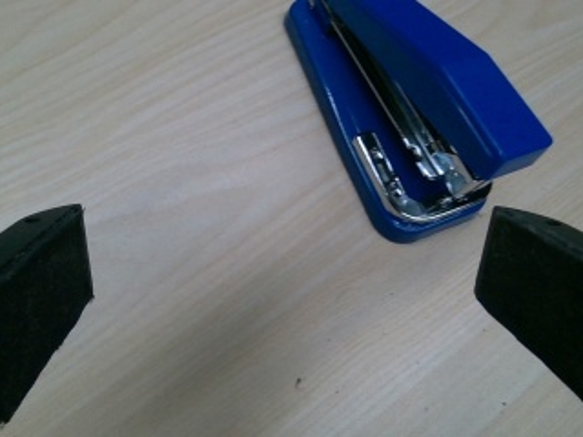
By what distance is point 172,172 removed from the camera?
17.0cm

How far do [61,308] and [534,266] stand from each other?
0.310 ft

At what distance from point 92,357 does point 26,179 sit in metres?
0.080

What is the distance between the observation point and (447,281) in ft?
0.590

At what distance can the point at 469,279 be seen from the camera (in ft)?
0.598

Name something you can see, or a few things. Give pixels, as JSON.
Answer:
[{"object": "stapler", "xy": [419, 110]}]

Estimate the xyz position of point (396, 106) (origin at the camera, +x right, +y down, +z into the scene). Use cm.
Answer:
(4.5, -4.9, 17.6)

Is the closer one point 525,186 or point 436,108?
point 436,108

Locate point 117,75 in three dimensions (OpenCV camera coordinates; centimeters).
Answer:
(-8.3, -6.9, 18.1)

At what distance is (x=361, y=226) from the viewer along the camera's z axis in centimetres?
18.0

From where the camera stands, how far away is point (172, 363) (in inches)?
5.71

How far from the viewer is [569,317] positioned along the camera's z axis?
7.6 cm

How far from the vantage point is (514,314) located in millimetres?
88

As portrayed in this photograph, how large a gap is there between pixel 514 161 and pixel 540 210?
8.5 cm

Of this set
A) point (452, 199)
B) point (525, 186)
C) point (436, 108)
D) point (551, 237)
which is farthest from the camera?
point (525, 186)

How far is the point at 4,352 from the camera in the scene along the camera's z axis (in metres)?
0.058

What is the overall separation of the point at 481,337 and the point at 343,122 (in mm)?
111

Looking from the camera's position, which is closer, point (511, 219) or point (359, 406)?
point (511, 219)
